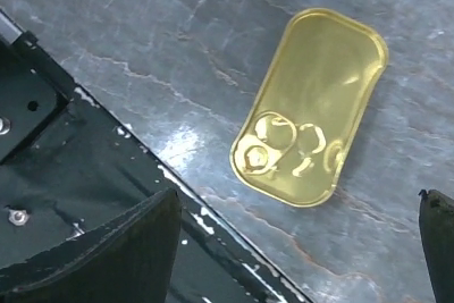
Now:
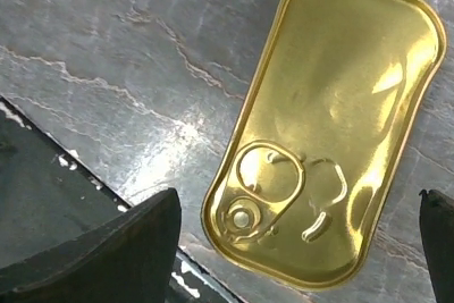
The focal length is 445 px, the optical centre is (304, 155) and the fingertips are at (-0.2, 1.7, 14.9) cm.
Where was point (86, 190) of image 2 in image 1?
[136, 152]
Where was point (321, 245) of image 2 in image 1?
[305, 180]
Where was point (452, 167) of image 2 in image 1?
[395, 149]
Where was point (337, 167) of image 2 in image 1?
[318, 129]
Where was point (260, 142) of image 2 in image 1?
[270, 111]
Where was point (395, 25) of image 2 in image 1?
[357, 46]
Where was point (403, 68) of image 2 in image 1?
[360, 72]
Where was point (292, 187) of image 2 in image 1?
[289, 141]
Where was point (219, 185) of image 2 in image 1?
[242, 137]
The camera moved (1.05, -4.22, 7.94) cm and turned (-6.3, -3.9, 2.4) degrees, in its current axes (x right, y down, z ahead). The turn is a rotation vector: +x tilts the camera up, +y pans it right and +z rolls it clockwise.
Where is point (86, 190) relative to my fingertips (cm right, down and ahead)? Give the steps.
In image 1: (136, 152)
Lens distortion: small
Corrected for the turn = (136, 152) rotated by (6.3, 3.9, -2.4) degrees = (168, 110)
Disparity in x = 168 - 86 = 82 px
Pixels from centre = 168 - 304 = -136 px
Depth = (focal length · move right - pixels from centre · move ahead) / disparity = (445 · 1.05 - (-136) · 7.94) / 82 = (467.25 - (-1079.84)) / 82 = 1547.09 / 82 = 18.9 cm
Right of the camera = (x - centre x) · depth / focal length = (86 - 304) · 18.9 / 445 = -9.3 cm
Down from the camera = (y - centre y) · depth / focal length = (190 - 155) · 18.9 / 445 = 1.5 cm
Offset = (right, down, depth) - fingertips = (-9.3, 1.5, 18.9) - (-0.2, 1.7, 14.9) = (-9.1, -0.2, 4.0) cm
Between the fingers? no
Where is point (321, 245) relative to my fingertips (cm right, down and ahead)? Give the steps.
In image 1: (305, 180)
Lens distortion: small
Corrected for the turn = (305, 180) rotated by (6.3, 3.9, -2.4) degrees = (335, 130)
Disparity in y = 130 - 245 = -115 px
Pixels from centre = 130 - 155 = -25 px
Depth = (focal length · move down - pixels from centre · move ahead) / disparity = (445 · (-4.22) - (-25) · 7.94) / (-115) = (-1877.9 - (-198.5)) / (-115) = -1679.4 / (-115) = 14.6 cm
Right of the camera = (x - centre x) · depth / focal length = (321 - 304) · 14.6 / 445 = 0.6 cm
Down from the camera = (y - centre y) · depth / focal length = (245 - 155) · 14.6 / 445 = 3.0 cm
Offset = (right, down, depth) - fingertips = (0.6, 3.0, 14.6) - (-0.2, 1.7, 14.9) = (0.8, 1.3, -0.3) cm
Between the fingers? yes
